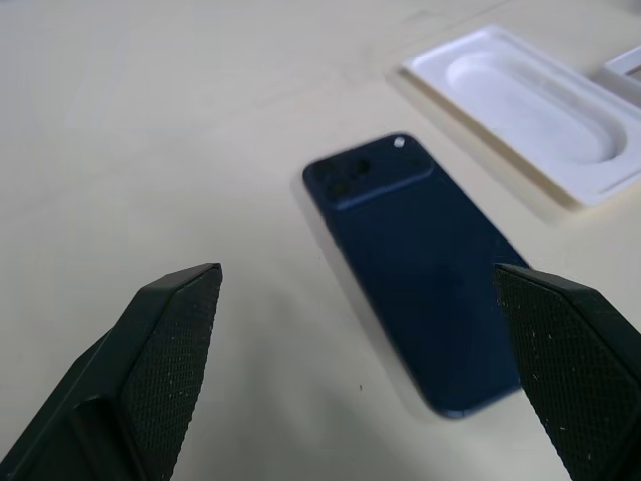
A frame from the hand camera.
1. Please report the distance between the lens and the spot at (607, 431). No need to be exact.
6 centimeters
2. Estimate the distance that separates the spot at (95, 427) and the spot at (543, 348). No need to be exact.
8 centimeters
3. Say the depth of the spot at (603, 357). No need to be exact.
6 centimeters
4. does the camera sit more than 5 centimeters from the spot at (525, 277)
yes
